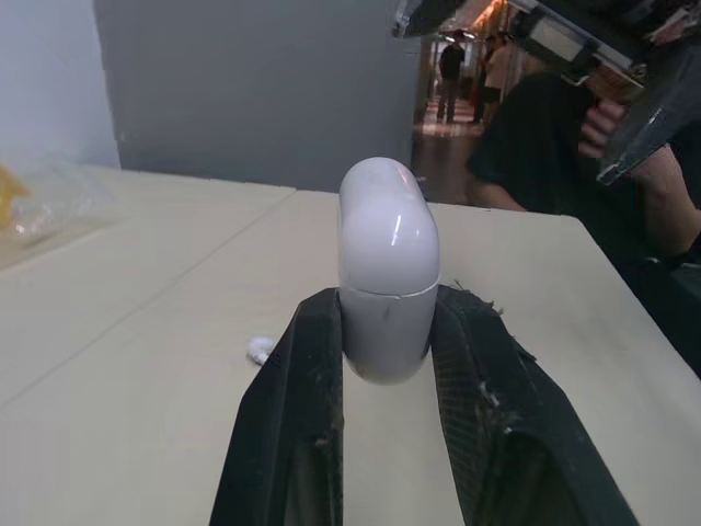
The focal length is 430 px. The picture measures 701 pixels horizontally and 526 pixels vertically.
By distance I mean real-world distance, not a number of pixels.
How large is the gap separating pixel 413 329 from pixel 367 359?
1.1 centimetres

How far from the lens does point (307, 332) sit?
0.246 ft

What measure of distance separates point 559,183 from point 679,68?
0.79m

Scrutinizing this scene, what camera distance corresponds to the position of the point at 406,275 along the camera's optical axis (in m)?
0.08

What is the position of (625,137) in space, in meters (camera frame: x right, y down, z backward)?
(0.071, -0.033, -0.109)

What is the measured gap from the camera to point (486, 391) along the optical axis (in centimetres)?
6.2

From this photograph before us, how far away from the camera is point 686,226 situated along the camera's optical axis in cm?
76.9

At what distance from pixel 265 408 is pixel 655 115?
11.5cm

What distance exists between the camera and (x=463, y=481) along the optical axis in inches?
2.77

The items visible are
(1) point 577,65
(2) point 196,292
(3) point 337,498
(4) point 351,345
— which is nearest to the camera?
(3) point 337,498

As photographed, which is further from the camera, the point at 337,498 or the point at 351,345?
the point at 351,345

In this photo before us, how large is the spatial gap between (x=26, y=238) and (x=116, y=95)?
1.759 ft

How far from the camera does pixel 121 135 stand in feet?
2.95

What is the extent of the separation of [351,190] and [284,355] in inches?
1.53

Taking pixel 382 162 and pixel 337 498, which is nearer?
pixel 337 498

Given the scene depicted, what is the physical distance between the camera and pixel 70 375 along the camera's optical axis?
0.864 ft

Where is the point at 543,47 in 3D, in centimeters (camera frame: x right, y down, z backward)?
(6.5, -7.2, -14.1)

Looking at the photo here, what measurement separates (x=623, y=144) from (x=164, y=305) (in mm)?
324

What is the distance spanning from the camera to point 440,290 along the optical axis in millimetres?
86

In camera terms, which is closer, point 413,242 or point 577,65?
point 413,242

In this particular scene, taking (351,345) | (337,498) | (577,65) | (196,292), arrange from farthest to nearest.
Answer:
(196,292)
(577,65)
(351,345)
(337,498)

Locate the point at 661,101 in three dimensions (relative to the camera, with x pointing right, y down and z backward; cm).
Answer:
(8.0, -4.2, -10.8)

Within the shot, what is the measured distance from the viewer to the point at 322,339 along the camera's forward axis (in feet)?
0.24
